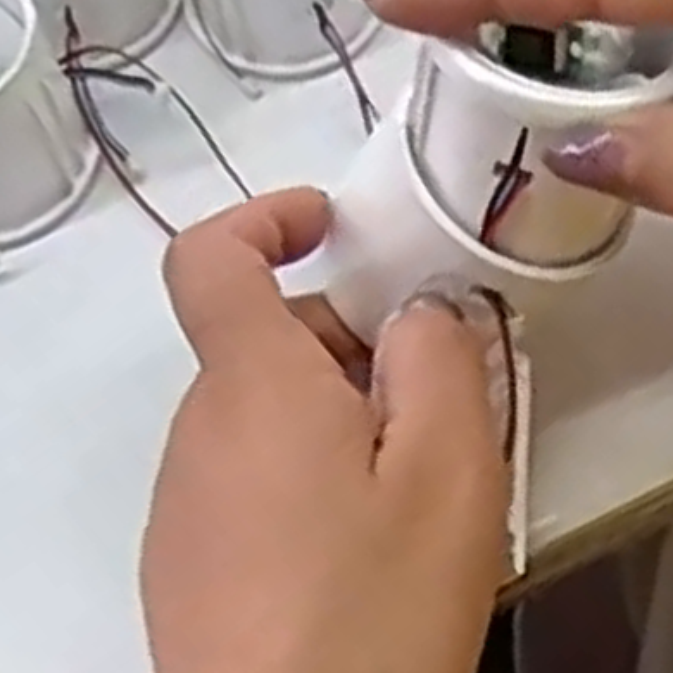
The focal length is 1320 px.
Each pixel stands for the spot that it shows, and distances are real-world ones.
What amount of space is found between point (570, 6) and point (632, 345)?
0.12m

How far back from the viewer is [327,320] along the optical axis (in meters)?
0.31

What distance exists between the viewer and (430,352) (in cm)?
24.6

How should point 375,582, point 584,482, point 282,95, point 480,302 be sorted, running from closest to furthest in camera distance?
point 375,582
point 480,302
point 584,482
point 282,95

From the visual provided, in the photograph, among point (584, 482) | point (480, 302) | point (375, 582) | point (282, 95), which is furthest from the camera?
point (282, 95)

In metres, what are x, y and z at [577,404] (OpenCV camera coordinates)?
(0.060, 0.017, 0.324)

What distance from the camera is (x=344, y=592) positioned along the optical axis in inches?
8.93

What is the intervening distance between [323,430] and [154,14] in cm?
18.4

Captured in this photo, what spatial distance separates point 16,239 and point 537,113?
0.17 metres

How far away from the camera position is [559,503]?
0.32 metres

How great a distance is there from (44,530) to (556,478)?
0.13m

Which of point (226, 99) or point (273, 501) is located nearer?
point (273, 501)

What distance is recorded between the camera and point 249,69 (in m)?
0.37

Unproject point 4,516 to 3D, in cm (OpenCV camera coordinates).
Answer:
(-8.2, 4.5, 33.3)

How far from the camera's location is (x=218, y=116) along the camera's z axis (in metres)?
0.37

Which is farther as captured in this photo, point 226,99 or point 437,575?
point 226,99

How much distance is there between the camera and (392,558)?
0.23 metres

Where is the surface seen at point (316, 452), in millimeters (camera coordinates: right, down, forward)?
(-3, 21, 237)

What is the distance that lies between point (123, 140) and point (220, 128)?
2.7cm

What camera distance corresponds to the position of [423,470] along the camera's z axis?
9.21 inches

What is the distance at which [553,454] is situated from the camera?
32.1 cm

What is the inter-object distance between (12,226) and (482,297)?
0.14m

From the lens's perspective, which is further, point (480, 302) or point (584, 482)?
point (584, 482)
